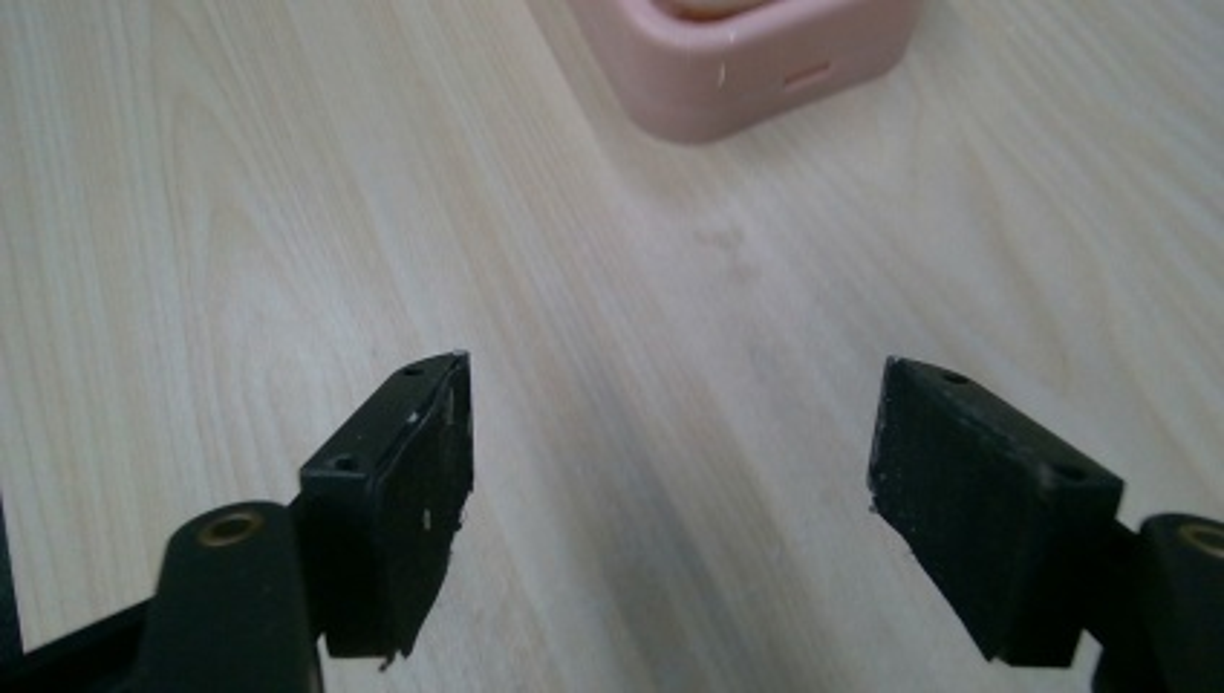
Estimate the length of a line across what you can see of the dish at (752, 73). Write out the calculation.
Physical span: about 7.8 cm
Opposite edges: (604, 72), (884, 72)
Span in the image = 884 - 604 = 280 px
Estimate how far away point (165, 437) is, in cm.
15.5
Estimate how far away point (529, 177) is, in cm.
17.0
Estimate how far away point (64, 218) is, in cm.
17.6
